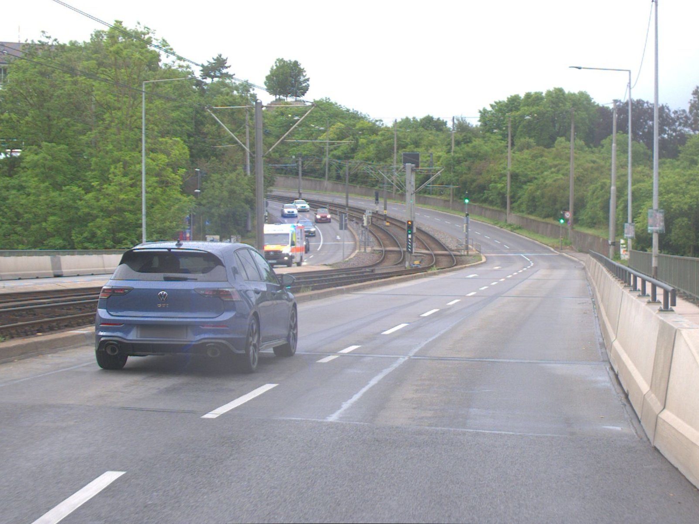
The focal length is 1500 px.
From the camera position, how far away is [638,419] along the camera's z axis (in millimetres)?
13194

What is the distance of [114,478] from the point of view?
9166mm

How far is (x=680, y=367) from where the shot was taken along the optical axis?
11390 mm

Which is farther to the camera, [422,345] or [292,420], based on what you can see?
[422,345]

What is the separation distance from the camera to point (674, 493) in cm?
918

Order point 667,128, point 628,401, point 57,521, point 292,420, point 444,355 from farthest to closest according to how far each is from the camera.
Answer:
point 667,128 → point 444,355 → point 628,401 → point 292,420 → point 57,521

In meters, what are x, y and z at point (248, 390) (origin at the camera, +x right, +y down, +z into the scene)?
(-0.98, 1.24, 14.51)

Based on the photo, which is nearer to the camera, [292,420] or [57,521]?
[57,521]

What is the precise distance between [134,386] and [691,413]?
611 cm

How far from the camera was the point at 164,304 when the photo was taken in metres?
15.3

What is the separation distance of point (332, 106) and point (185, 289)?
36730 millimetres

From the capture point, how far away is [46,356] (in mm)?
17977

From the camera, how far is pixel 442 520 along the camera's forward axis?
803 cm

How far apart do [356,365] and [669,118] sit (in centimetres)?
3591

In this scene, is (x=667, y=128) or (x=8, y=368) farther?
(x=667, y=128)

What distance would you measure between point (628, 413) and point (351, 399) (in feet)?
8.43

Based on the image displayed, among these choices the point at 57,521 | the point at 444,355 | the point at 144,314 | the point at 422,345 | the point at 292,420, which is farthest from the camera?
the point at 422,345

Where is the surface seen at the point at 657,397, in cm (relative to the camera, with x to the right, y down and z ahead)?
(262, 114, 1277)

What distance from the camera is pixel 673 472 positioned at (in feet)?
33.1

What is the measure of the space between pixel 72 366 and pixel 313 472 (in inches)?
304

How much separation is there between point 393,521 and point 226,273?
761 cm

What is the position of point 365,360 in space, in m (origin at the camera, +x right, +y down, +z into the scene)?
(0.19, 1.20, 18.37)

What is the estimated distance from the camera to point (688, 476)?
390 inches
